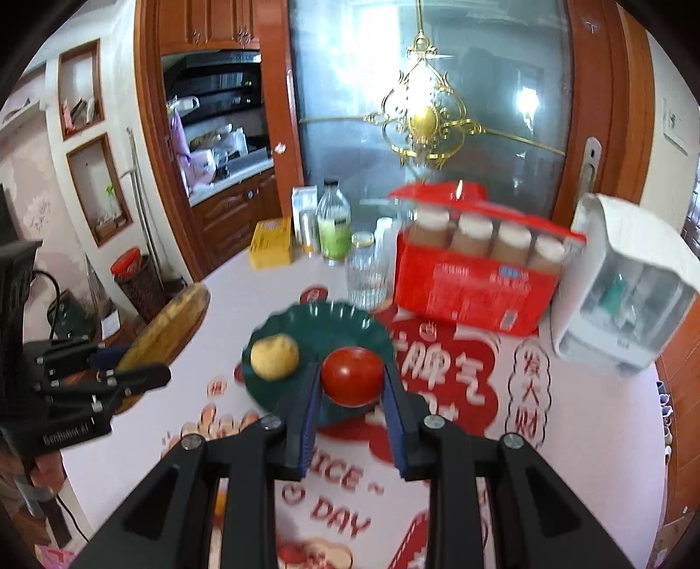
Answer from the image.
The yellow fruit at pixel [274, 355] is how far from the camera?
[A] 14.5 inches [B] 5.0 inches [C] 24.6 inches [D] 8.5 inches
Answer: A
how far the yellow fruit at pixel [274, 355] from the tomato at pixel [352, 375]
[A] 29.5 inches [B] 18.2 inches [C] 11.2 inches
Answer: C
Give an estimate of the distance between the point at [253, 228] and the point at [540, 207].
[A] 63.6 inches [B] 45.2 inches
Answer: A
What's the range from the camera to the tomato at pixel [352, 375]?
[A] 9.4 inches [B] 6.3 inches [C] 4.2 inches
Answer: C
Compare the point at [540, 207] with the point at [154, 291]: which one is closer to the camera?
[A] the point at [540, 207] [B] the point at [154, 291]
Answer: A
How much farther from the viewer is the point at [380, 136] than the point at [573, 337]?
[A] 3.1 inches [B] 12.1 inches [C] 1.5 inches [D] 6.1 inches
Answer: D
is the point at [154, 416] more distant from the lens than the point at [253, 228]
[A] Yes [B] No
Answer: B
